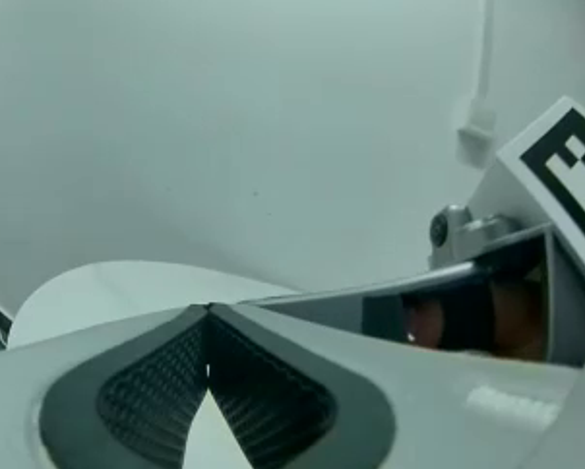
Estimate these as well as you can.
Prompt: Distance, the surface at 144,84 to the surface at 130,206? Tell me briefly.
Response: Roughly 385 mm.

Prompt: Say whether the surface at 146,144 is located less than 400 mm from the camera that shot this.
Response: no

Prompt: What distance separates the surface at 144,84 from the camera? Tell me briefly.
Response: 718 mm.

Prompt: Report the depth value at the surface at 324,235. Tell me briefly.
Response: The surface at 324,235 sits about 818 mm away.

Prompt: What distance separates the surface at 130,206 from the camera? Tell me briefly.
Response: The surface at 130,206 sits about 799 mm away.

